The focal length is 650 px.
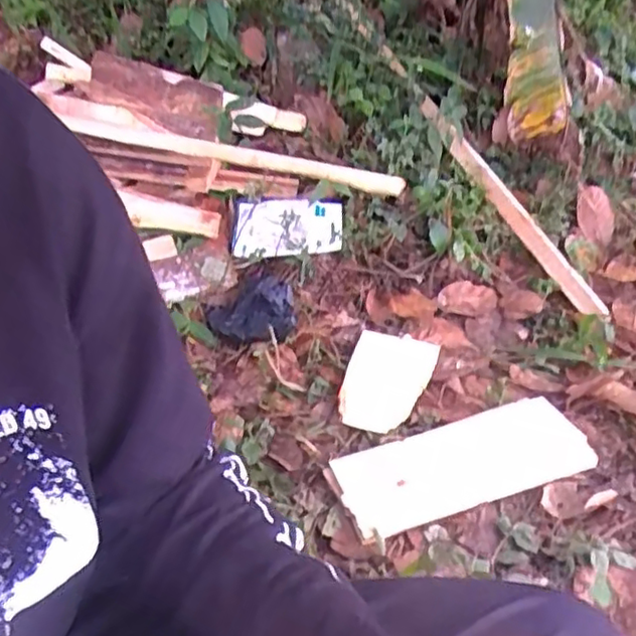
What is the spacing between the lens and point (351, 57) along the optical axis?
125.5cm

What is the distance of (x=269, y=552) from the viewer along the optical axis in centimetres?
35.0

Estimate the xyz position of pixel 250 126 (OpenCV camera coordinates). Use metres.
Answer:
(-0.122, -0.345, 1.175)

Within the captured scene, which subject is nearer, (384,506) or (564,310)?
(384,506)

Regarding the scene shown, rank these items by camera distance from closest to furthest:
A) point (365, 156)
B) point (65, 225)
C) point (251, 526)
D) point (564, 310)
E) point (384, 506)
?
1. point (65, 225)
2. point (251, 526)
3. point (384, 506)
4. point (564, 310)
5. point (365, 156)

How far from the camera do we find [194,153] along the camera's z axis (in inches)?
42.26

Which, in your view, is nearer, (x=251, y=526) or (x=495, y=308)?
(x=251, y=526)

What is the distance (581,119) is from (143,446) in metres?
1.220

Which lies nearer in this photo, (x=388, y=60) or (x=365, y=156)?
(x=365, y=156)

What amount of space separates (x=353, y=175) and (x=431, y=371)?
0.322 meters

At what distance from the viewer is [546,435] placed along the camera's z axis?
832 millimetres

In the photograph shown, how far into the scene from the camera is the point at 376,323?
3.498ft

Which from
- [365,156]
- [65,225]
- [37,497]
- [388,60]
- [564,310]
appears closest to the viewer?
[65,225]

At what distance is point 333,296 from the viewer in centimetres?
111.3

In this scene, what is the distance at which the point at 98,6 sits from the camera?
137.7 centimetres

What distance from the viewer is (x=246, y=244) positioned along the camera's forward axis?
114.0 centimetres

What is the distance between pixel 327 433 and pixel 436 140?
2.018ft

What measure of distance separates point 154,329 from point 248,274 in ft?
2.673

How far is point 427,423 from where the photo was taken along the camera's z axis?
34.60 inches

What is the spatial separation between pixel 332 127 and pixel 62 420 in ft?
3.522

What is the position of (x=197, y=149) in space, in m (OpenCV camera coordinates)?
(-0.195, -0.273, 1.059)

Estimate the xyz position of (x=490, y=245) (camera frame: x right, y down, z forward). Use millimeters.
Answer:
(310, -131, 1173)

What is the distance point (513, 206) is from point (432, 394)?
44.5 cm
